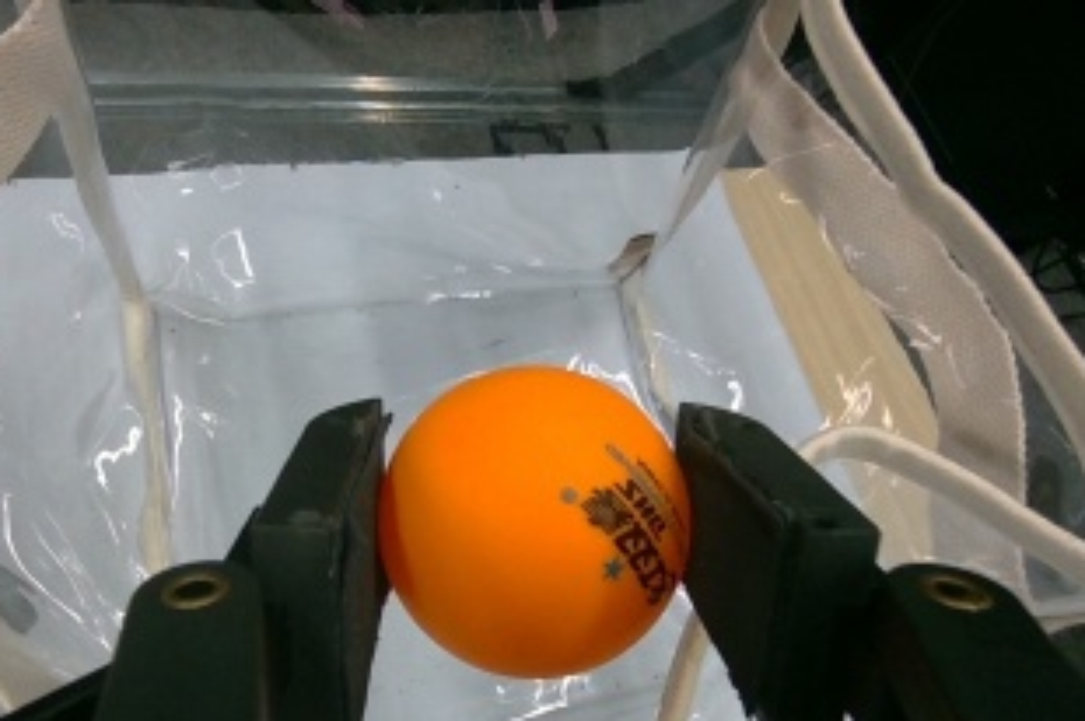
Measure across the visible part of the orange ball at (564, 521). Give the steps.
Physical size ≈ 3.7 cm
Edge pixels: (383, 521), (691, 521)
Size in the image = 691 - 383 = 308 px
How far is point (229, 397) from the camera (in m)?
0.33
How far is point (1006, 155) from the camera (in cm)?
128.5
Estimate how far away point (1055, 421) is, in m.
0.17
